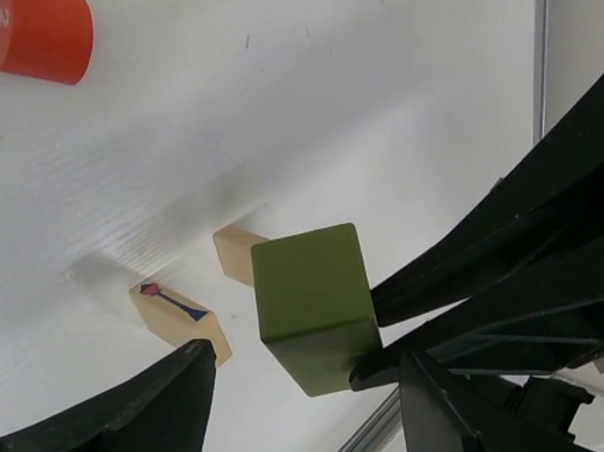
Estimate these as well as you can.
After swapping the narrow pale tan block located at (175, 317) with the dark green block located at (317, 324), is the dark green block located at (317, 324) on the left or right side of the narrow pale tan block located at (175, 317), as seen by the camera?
left
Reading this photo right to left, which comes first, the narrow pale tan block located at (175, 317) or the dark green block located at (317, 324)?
the dark green block
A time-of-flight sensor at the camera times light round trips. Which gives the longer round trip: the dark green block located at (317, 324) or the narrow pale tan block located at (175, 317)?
the narrow pale tan block
